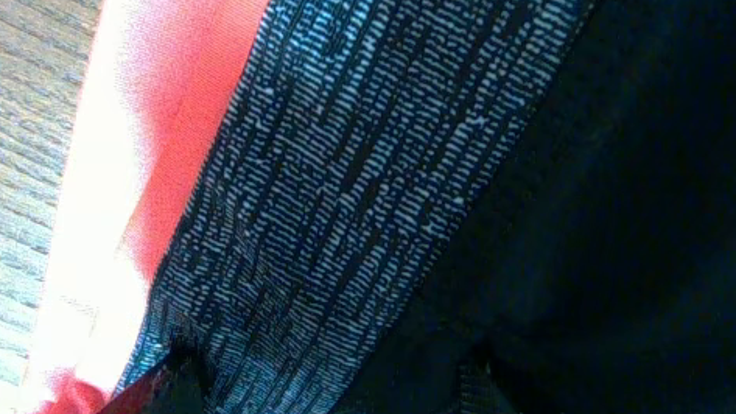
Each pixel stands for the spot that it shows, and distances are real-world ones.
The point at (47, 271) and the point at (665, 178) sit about 110 mm from each other.
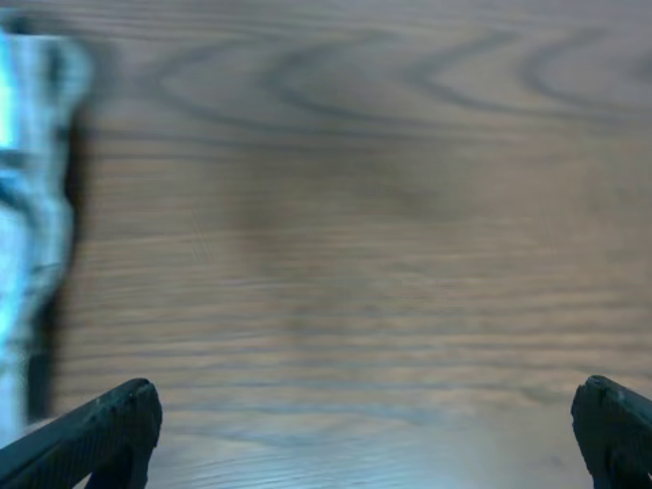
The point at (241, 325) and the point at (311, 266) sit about 59 mm from each other.
